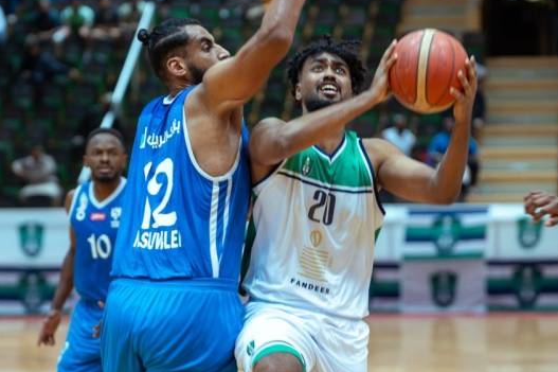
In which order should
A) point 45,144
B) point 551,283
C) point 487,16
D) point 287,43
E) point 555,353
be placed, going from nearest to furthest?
point 287,43, point 555,353, point 551,283, point 45,144, point 487,16

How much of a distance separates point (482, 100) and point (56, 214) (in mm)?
6970

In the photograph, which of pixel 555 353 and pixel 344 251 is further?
pixel 555 353

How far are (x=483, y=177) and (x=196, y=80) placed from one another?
15842 mm

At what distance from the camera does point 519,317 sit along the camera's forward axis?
55.3 ft

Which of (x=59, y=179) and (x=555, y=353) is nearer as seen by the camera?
(x=555, y=353)

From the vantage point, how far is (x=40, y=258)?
17342 millimetres

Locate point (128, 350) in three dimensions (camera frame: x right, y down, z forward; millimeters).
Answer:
(-487, 532, 4785)

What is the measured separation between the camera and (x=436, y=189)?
17.2 ft

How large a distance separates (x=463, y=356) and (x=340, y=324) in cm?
824

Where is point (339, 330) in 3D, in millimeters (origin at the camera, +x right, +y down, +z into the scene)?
(214, 511, 5257)

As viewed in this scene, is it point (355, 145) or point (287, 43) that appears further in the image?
point (355, 145)

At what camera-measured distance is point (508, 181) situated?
2049 cm

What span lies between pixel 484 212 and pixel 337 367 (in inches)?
480

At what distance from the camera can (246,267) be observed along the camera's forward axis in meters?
5.71

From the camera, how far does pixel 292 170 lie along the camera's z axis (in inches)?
210

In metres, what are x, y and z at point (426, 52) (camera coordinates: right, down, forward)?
(0.50, -0.45, 5.01)

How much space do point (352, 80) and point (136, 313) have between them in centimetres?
141

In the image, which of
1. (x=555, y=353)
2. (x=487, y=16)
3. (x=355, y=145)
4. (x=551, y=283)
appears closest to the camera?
(x=355, y=145)

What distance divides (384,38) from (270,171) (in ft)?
55.3

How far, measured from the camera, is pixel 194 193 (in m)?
4.85

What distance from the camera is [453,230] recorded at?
677 inches

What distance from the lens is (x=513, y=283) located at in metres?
17.3
